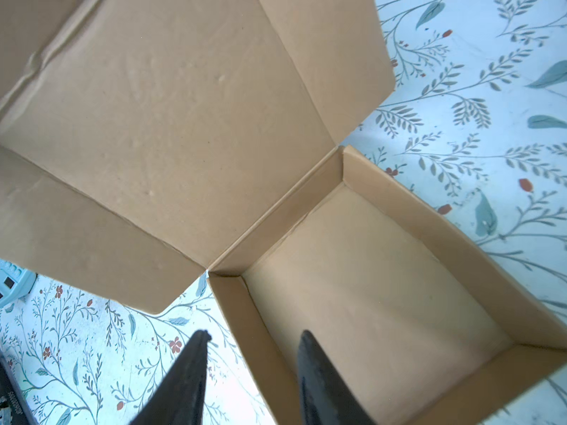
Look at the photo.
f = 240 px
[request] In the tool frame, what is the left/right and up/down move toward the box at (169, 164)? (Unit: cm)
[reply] 4.4 centimetres left and 4.7 centimetres up, roughly.
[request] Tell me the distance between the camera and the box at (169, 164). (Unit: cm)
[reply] I'd estimate 13.3 centimetres.
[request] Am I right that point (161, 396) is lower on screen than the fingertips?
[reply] Yes.
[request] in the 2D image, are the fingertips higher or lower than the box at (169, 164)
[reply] In the 2D image, the fingertips appear lower than the box at (169, 164).
